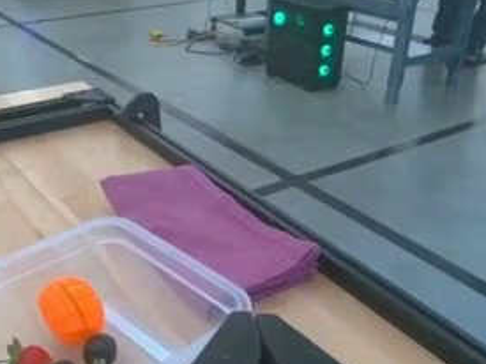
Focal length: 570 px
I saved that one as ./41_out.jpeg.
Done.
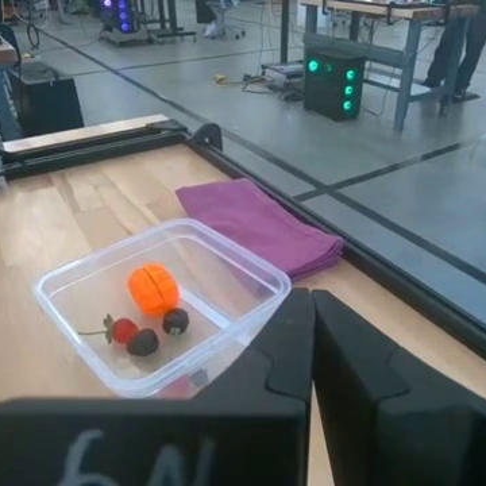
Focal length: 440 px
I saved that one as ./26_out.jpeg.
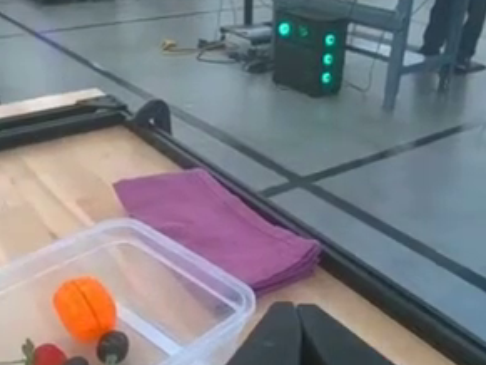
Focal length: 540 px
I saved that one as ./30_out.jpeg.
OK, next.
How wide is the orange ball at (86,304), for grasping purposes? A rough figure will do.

Just about 0.04 metres.

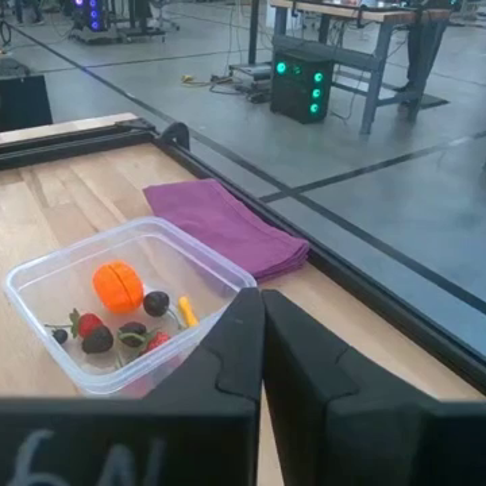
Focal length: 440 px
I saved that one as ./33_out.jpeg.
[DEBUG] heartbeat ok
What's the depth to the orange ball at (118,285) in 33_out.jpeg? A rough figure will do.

Its depth is about 0.41 metres.

